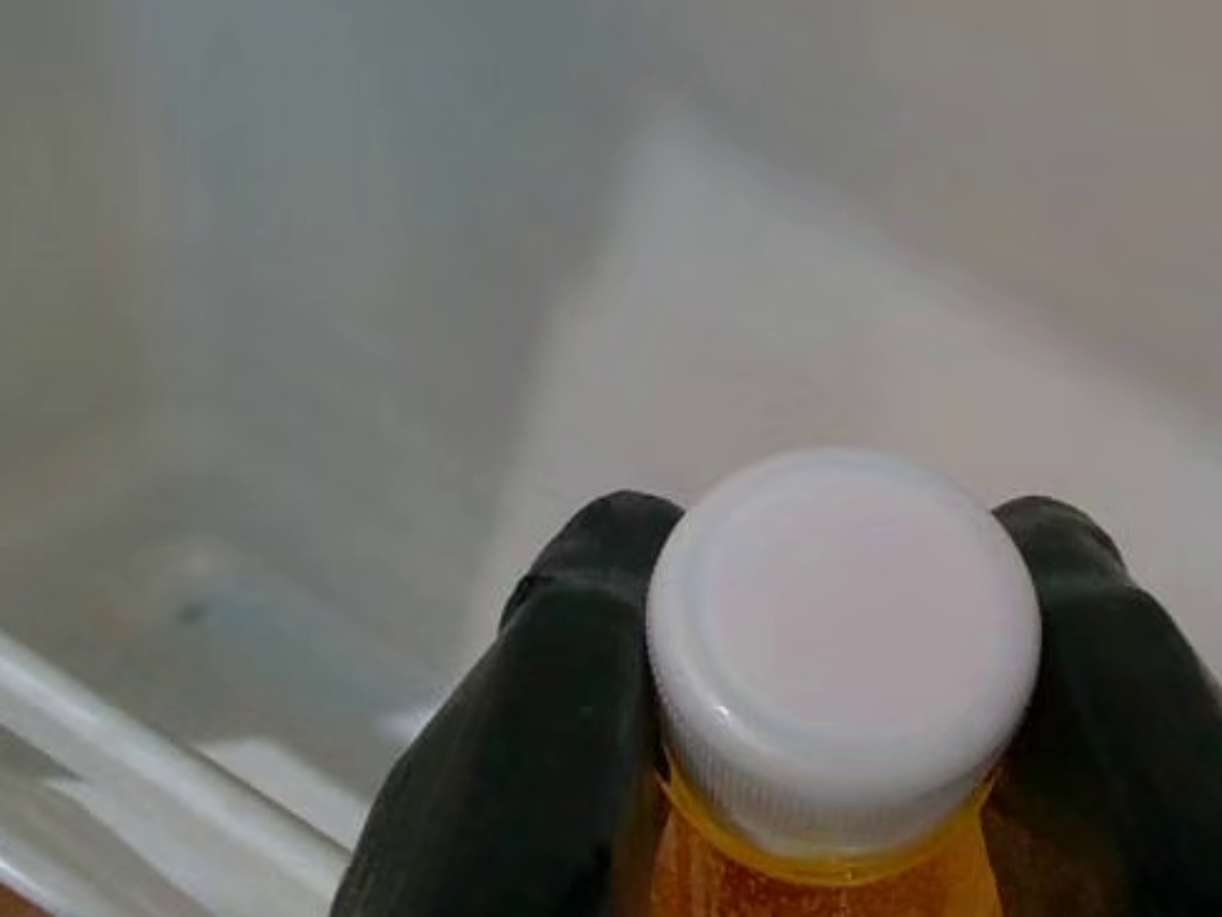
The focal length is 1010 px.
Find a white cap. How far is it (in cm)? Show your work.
Position in the image: (845, 625)
Opposite edges: (843, 449), (843, 853)
Size in pixels = 853 - 449 = 404 px
Actual size ≈ 3.0 cm
Distance = focal length × actual size / size in pixels = 1010 × 3.0 / 404 = 7.5 cm
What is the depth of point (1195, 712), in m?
0.063
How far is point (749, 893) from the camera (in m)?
0.081
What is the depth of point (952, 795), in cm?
7.0
